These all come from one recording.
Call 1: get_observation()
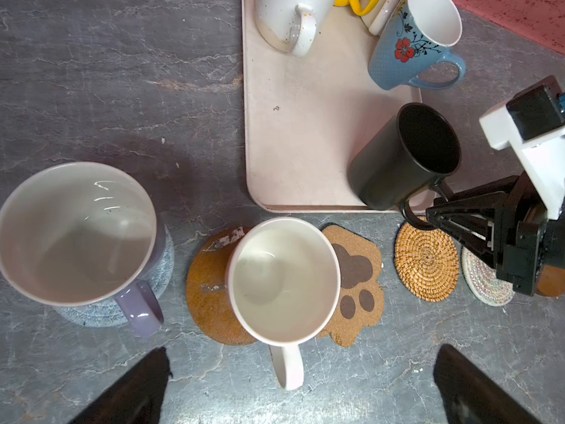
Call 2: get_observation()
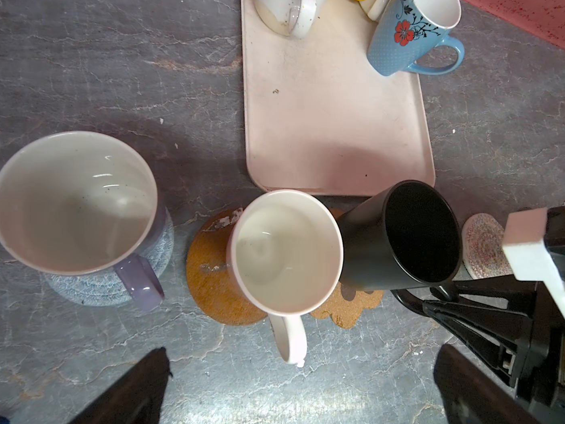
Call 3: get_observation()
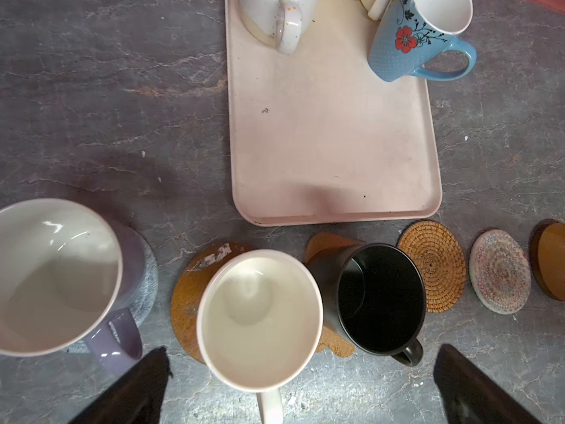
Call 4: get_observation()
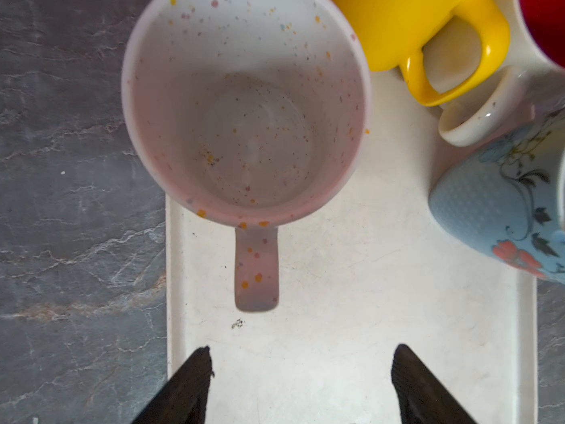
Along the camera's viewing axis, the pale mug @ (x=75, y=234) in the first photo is 9.8in out.
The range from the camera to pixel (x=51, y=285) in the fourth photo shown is 7.4in.
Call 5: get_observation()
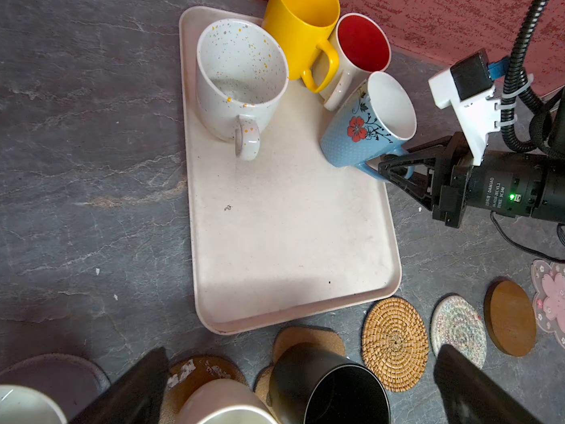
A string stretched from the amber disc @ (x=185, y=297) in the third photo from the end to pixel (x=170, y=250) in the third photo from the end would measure 1.8in.
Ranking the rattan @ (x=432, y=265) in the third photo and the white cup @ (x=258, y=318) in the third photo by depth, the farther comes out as the rattan.
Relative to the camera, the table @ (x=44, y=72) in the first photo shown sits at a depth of 11.2in.
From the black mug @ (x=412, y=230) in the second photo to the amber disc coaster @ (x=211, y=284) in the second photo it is 8.0in.
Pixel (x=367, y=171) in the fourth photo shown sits 7.8in from the camera.
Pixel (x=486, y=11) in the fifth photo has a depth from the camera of 17.1in.
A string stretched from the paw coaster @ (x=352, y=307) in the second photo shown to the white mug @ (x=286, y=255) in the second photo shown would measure 4.0in.
